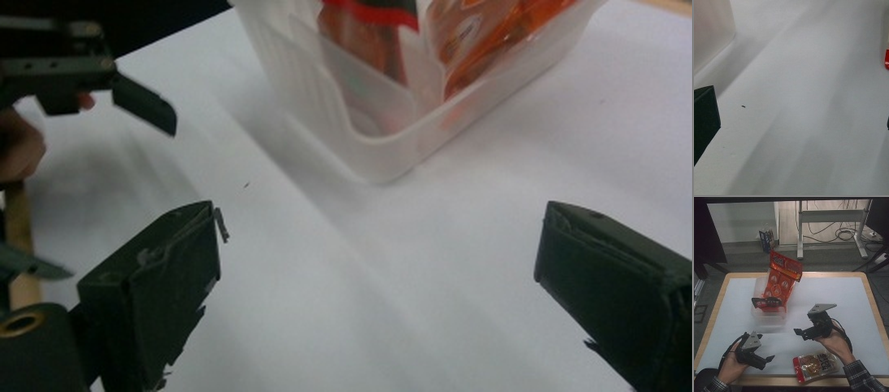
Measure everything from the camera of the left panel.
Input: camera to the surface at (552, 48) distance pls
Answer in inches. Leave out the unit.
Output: 9.5
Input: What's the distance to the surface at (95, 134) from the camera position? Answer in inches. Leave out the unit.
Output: 11.8
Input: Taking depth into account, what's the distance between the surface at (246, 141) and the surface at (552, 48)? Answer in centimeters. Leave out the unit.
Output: 22.8
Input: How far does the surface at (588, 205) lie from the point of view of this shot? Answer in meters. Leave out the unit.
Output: 0.202
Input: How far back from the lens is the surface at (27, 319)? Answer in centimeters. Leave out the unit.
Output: 5.5
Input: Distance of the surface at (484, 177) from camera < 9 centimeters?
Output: no
